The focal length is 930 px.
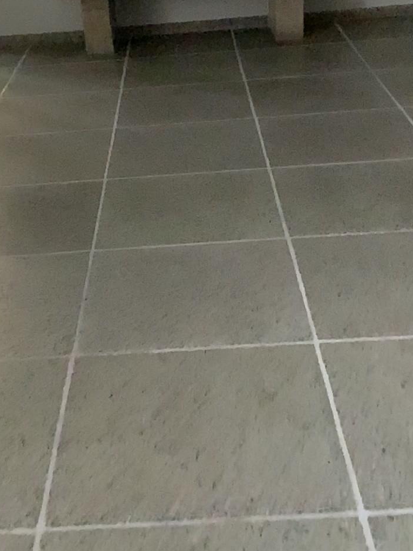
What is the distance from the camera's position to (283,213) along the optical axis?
11.4 ft

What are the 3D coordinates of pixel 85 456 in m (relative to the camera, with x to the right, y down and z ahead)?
(-0.29, 0.43, 2.28)

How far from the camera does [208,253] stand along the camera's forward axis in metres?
3.22

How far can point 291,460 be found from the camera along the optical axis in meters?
2.23

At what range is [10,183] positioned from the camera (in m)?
3.91

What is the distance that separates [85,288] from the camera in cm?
304

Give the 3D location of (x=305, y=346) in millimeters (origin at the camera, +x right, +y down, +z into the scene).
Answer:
(274, 192, 2665)

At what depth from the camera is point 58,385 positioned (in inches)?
100

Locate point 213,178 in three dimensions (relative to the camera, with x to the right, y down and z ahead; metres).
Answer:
(0.03, -0.40, 3.83)

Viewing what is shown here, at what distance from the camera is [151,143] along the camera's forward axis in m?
4.25

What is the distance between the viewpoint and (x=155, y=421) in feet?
7.85

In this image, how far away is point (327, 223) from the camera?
3.38 m
